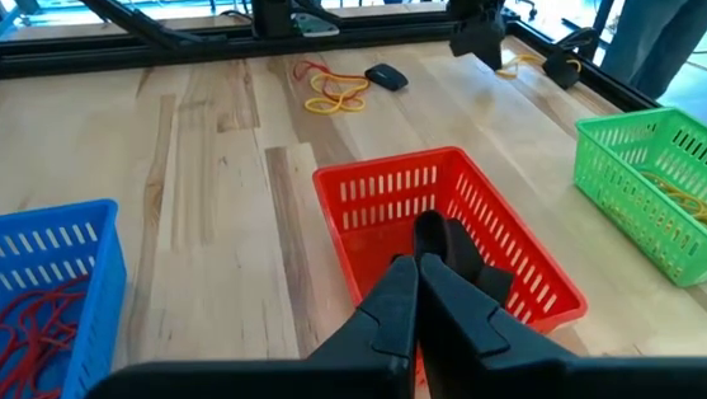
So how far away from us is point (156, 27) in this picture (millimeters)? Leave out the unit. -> 526
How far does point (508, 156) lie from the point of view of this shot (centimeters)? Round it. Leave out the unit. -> 39
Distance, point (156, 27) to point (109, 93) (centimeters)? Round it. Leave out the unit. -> 10
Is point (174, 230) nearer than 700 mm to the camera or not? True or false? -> true
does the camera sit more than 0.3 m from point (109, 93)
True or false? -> true
